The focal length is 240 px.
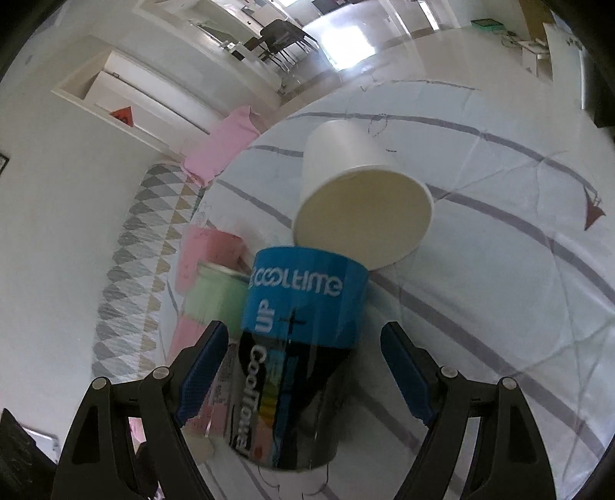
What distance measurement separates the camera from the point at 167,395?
0.062 metres

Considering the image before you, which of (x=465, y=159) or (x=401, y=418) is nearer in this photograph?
(x=401, y=418)

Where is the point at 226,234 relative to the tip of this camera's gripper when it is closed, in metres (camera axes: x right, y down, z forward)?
(-0.068, -0.061, 0.069)

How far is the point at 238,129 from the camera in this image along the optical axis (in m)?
1.065

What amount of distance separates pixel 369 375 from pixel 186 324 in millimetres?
119

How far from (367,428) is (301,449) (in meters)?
0.043

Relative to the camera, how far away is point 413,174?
136 millimetres

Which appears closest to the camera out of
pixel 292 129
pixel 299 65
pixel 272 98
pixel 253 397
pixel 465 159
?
pixel 253 397

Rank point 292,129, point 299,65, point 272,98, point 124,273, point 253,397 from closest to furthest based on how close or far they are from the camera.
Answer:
point 253,397 → point 292,129 → point 124,273 → point 272,98 → point 299,65

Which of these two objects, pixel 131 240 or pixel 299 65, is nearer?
pixel 131 240

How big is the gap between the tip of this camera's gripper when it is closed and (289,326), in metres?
0.040

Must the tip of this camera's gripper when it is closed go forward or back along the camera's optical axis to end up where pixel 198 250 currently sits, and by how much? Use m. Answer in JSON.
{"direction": "forward", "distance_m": 0.060}

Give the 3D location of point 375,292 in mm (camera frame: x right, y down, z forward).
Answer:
(41, 17, 131)

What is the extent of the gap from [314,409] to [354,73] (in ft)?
8.023

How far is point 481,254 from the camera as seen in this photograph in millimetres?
96

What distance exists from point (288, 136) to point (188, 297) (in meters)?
0.215

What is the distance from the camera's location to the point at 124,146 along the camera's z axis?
1.177 meters

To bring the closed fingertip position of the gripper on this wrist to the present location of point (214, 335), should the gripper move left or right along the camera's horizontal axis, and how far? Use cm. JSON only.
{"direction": "left", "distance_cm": 4.0}

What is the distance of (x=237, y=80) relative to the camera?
5.659 ft

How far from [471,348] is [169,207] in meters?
1.455

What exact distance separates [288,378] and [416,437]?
75 millimetres

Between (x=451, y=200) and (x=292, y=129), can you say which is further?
(x=292, y=129)

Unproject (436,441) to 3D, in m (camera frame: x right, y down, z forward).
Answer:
(0.036, 0.048, 0.043)

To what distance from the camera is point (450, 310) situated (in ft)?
0.326

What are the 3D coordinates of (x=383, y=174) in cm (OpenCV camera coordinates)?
(3.2, -3.5, 8.5)

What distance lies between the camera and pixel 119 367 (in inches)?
31.60

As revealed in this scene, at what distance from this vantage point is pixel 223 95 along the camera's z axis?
185.5 cm
